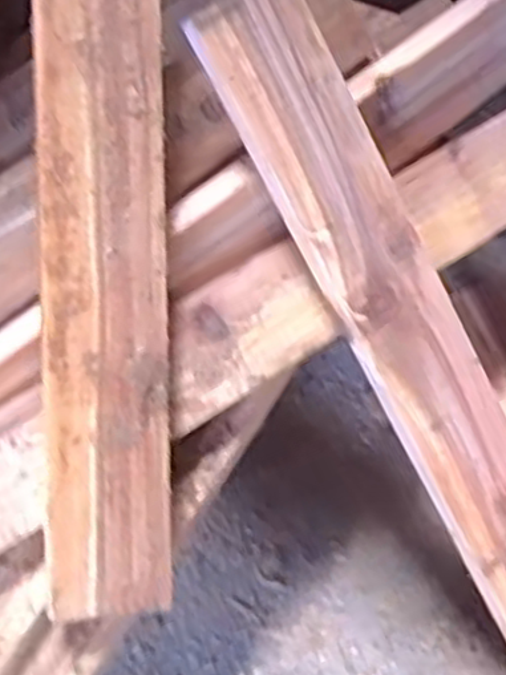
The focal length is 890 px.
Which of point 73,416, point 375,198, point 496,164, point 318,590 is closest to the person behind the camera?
point 73,416

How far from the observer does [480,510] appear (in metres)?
0.545

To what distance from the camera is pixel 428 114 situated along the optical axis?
1.804 ft

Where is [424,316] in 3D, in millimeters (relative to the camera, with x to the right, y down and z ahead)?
(100, -12, 513)

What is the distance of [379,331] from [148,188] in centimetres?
15.1

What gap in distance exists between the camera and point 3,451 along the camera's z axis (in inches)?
18.02

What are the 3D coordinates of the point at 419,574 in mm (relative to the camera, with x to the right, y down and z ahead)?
(124, 178, 654)

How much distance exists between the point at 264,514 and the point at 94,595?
0.244 m

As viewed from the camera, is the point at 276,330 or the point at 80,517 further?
the point at 276,330

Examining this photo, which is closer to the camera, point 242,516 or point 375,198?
point 375,198

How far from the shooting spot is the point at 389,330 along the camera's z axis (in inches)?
19.85

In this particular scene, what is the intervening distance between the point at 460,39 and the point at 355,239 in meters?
0.145

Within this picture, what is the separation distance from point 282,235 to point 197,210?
5.7 cm

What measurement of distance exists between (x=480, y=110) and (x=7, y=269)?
313mm

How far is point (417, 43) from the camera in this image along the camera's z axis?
528mm

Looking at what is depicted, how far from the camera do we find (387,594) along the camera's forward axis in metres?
0.649

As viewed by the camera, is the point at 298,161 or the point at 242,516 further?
the point at 242,516

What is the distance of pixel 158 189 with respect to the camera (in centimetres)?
46.3

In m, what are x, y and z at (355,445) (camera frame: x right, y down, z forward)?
(0.080, 0.085, 0.691)

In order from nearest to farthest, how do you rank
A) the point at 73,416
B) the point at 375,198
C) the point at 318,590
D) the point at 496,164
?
the point at 73,416
the point at 375,198
the point at 496,164
the point at 318,590

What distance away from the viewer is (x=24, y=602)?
0.465 metres

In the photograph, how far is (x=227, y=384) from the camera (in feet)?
1.626

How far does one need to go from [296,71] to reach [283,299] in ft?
0.408
